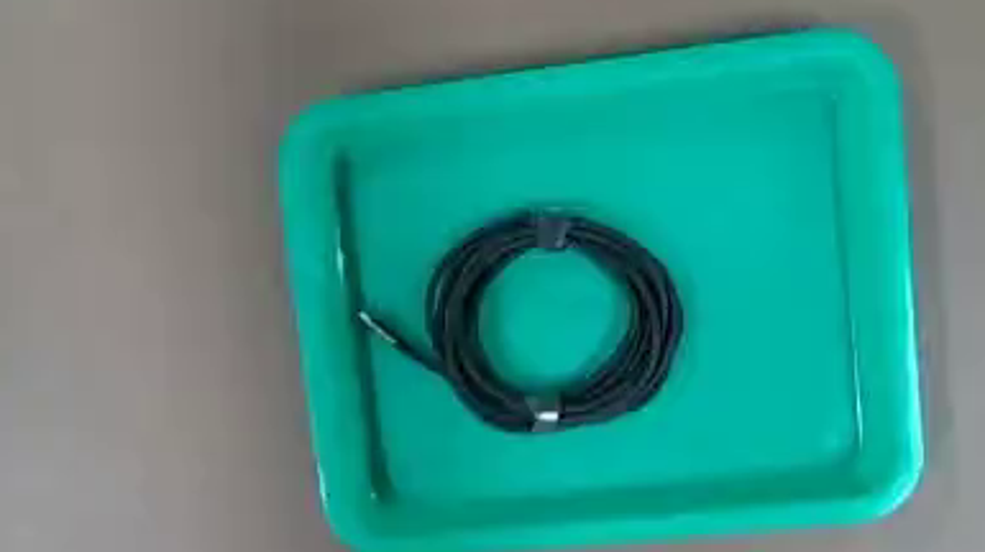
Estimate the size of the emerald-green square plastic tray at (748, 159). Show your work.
Real size ~ 33.4 cm
Opposite edges: (300, 331), (908, 268)
Size in the image = sqrt((908 - 300)**2 + (331 - 268)**2) = 611 px
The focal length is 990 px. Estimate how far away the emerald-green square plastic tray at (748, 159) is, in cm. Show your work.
Distance from the camera = focal length * real size / size in the image = 990 * 33.4 / 611 = 54.1 cm
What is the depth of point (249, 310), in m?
0.599
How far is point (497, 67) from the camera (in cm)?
56.2
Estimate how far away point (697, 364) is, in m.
0.569
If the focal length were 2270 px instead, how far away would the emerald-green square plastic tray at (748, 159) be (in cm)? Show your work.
Distance from the camera = focal length * real size / size in the image = 2270 * 33.4 / 611 = 124.1 cm
